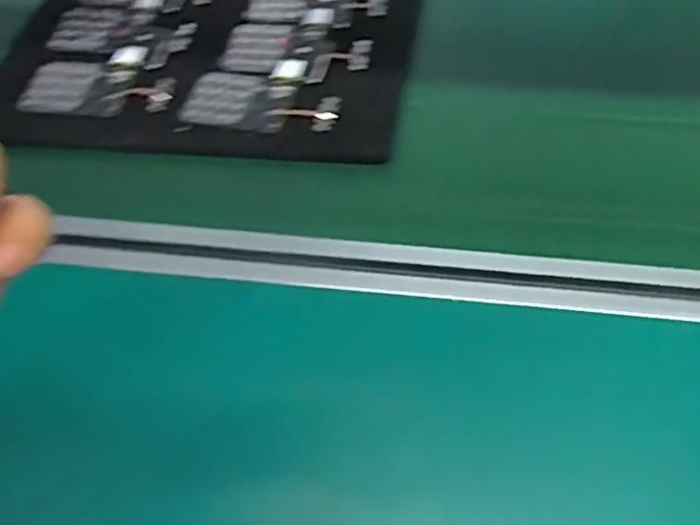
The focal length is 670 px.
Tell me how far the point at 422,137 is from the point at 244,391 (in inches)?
9.19

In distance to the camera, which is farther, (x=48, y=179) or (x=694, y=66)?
(x=694, y=66)

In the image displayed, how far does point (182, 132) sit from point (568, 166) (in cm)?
30.1

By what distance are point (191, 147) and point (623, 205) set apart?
0.33 metres

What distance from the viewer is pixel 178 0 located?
0.65 meters

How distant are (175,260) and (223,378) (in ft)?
0.32

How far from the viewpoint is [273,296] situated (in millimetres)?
454

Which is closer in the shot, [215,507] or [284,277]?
[215,507]

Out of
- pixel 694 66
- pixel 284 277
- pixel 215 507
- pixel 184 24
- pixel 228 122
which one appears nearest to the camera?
pixel 215 507

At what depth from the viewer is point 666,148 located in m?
0.49

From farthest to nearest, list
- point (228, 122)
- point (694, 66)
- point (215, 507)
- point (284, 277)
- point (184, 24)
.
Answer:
point (694, 66)
point (184, 24)
point (228, 122)
point (284, 277)
point (215, 507)

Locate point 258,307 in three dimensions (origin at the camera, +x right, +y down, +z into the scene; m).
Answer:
(-0.057, 0.029, 0.452)

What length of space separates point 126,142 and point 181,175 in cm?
5.8

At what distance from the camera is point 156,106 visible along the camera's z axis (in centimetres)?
56.7

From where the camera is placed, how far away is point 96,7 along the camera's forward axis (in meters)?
0.66

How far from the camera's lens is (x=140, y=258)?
48.6cm

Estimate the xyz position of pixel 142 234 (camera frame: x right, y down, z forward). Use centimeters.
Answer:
(-14.0, -2.0, 49.6)

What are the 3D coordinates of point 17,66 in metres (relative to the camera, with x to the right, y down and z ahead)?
(-0.271, -0.165, 0.611)

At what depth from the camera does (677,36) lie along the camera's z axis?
0.68 m

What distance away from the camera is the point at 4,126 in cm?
58.2

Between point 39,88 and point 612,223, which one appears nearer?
point 612,223

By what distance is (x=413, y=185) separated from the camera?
0.51 m

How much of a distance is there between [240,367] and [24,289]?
14.1 cm
